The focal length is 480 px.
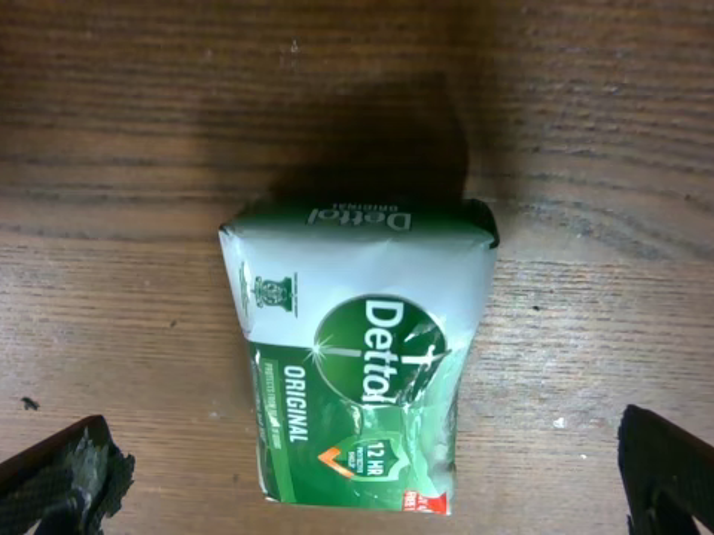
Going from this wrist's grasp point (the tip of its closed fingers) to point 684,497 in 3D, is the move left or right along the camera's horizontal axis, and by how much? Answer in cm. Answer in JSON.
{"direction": "right", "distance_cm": 5.1}

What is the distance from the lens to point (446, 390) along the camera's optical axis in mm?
107

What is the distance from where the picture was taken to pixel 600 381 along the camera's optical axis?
14.5 centimetres

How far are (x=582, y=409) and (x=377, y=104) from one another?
0.368 feet

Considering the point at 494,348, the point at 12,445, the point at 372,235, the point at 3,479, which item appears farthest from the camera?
the point at 12,445

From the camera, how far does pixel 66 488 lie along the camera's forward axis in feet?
0.241

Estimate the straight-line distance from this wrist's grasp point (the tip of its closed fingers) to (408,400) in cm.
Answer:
1.7

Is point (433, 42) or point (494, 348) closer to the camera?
point (433, 42)

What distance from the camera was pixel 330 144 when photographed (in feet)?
0.369

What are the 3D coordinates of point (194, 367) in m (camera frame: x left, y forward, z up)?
(0.050, 0.146, -0.031)

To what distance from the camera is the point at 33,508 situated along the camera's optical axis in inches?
2.62

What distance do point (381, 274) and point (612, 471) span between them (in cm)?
5.7

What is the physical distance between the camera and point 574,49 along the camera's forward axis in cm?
10.2

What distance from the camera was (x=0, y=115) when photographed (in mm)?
111

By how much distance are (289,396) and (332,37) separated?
7.8 centimetres

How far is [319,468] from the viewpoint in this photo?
0.121 metres

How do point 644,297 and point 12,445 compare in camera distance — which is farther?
point 12,445

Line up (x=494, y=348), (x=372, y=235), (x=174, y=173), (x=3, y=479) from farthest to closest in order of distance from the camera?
(x=494, y=348) > (x=174, y=173) > (x=372, y=235) > (x=3, y=479)

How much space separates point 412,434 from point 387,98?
0.076m

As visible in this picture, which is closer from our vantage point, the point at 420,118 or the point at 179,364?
the point at 420,118

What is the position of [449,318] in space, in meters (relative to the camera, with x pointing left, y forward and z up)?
(-0.018, 0.096, -0.010)

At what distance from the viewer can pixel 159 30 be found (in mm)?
101

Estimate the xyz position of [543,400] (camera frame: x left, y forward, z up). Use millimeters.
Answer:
(-57, 149, -41)

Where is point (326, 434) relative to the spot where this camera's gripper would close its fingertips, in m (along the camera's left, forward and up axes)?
(0.005, 0.018, -0.005)

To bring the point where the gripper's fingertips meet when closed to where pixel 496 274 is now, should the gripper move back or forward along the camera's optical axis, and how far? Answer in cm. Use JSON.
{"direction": "forward", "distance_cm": 3.3}

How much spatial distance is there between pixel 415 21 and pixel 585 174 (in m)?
0.053

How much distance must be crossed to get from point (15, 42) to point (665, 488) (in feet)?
0.496
